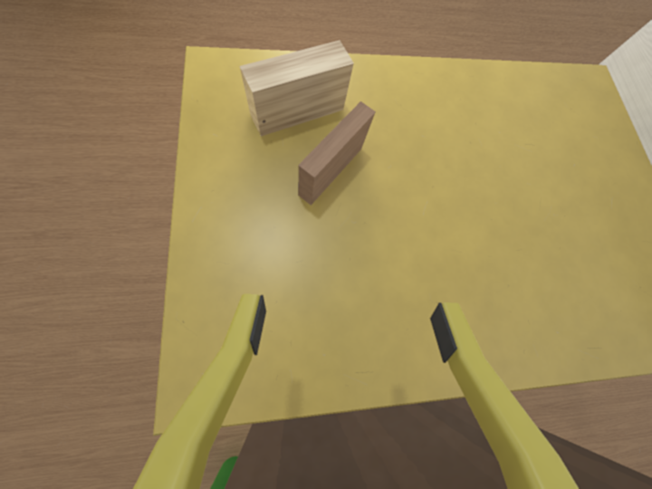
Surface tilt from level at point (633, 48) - 90 deg
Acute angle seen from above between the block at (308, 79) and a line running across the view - 26 deg
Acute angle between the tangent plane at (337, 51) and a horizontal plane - 0 deg
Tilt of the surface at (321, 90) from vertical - 0 deg
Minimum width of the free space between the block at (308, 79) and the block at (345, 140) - 5.1cm
